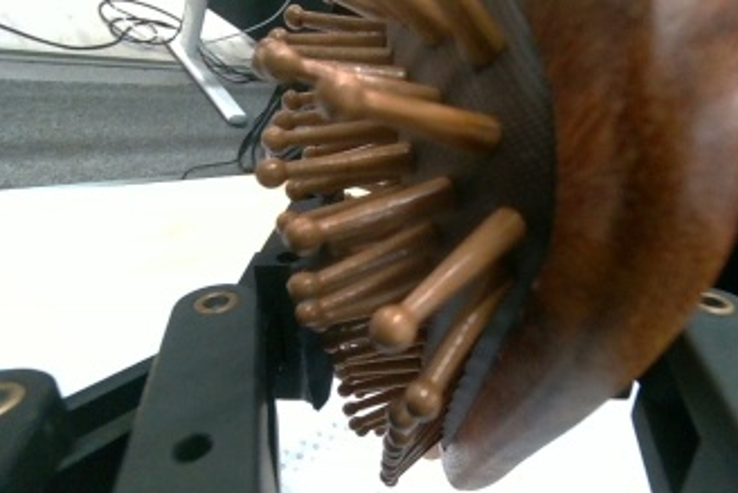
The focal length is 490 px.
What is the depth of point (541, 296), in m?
0.06
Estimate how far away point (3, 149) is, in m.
1.12
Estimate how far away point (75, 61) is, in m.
1.46
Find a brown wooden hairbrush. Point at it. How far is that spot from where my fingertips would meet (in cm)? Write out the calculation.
Where the fingertips would meet: pixel (426, 249), depth ≈ 10.8 cm
Brown wooden hairbrush: pixel (538, 127), depth ≈ 6.0 cm
Forward = object depth − fingertip depth = 6.0 − 10.8 = -4.8 cm
Right of the fingertips ≈ 1.2 cm
Down from the fingertips ≈ -1.3 cm
Straight-line distance = √(forward² + right² + down²) = √((-4.8)² + 1.2² + (-1.3)²) = 5.1 cm
